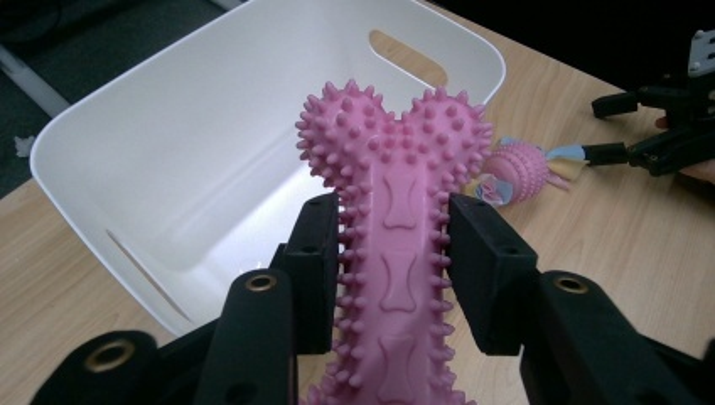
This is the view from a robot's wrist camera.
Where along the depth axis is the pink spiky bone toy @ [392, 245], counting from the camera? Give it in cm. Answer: 8.4 cm
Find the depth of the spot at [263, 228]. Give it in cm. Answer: 33.3 cm
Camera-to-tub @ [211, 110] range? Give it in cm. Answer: 29.0 cm
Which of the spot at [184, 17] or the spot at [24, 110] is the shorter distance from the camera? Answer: The spot at [24, 110]
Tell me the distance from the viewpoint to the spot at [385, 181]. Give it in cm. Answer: 8.7 cm
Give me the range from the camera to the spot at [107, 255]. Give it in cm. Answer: 17.6 cm
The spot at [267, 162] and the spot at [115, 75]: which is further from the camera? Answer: The spot at [115, 75]
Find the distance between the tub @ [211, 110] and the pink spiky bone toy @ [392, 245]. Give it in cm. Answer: 25.4 cm
